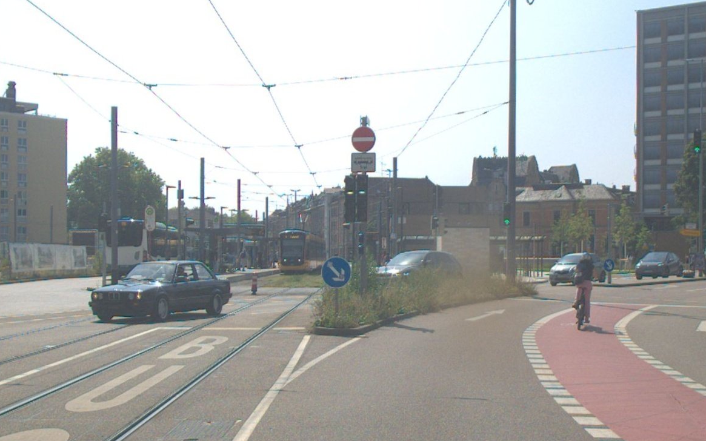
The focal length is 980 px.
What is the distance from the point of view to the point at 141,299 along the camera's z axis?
22.4m

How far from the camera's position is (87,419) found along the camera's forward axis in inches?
338

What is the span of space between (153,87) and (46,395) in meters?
15.9

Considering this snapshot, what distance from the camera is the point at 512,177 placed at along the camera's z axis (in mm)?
36634

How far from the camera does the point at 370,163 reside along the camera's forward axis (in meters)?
23.7

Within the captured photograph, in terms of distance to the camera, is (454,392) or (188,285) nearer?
(454,392)

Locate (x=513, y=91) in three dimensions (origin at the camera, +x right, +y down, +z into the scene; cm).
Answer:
(601, -458, 3670)

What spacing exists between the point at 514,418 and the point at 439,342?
25.4 feet

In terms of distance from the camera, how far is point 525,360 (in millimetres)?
14571

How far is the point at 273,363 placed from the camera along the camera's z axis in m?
13.6

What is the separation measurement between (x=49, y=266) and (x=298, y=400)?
53.3 meters

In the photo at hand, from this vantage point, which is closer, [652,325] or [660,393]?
[660,393]

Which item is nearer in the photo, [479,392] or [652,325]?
[479,392]

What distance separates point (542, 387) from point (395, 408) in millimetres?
2452

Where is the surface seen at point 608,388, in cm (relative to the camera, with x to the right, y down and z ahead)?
(306, 192, 1160)

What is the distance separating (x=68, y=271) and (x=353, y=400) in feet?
186

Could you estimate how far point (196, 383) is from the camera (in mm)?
11367

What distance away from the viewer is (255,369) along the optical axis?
41.8 ft

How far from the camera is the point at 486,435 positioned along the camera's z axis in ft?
26.7

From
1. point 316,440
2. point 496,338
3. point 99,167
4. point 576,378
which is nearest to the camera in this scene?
point 316,440

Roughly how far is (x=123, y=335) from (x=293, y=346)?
3.88 meters

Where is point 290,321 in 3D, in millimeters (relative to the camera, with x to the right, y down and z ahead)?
(-1361, 2117, 21351)

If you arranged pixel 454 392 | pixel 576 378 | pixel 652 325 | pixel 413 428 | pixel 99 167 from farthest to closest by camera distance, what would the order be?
1. pixel 99 167
2. pixel 652 325
3. pixel 576 378
4. pixel 454 392
5. pixel 413 428
